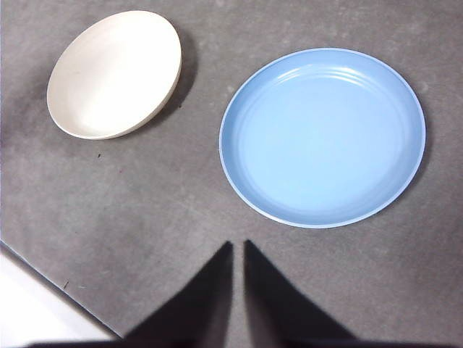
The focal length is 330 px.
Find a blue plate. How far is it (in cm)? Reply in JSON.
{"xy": [323, 137], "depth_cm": 34.4}
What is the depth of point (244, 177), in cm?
34.8
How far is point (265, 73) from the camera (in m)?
0.37
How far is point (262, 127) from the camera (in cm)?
36.5
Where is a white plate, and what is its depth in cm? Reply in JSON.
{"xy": [114, 75], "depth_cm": 46.1}
